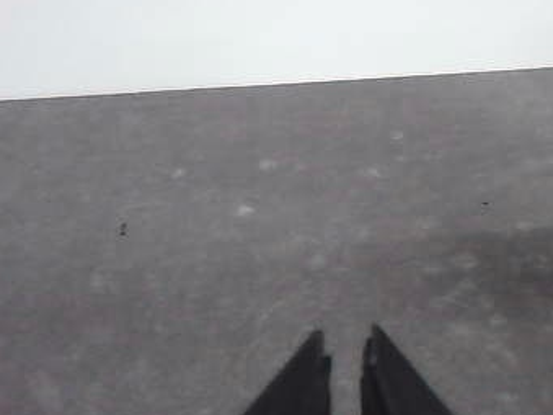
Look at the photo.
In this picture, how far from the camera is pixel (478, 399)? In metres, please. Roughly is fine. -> 0.32 metres.
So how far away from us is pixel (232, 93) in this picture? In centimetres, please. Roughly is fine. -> 72 centimetres.
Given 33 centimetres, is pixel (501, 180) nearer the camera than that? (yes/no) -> No.
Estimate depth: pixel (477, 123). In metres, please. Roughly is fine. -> 0.61 metres.
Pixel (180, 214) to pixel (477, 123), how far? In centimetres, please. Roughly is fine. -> 27 centimetres.
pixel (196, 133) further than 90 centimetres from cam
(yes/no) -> No.
